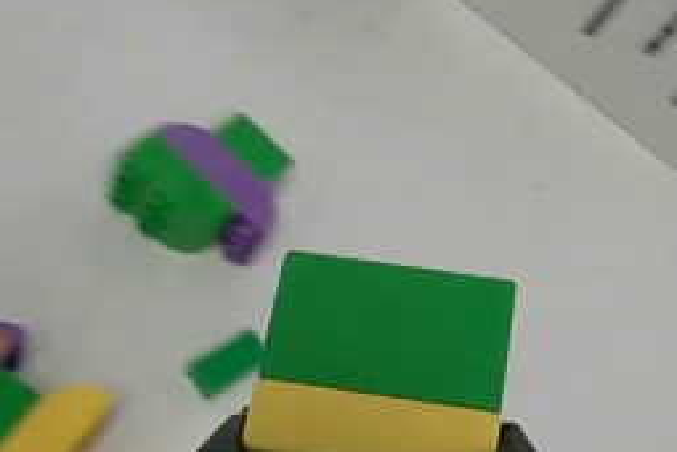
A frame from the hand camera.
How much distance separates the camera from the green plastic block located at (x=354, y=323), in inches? Around 5.4 inches.
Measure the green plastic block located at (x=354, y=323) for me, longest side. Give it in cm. Around 3.1 centimetres.
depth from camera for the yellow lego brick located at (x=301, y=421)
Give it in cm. Around 12.9 centimetres.
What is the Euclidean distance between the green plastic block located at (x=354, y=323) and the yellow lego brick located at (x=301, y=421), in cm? Around 1.5 centimetres.
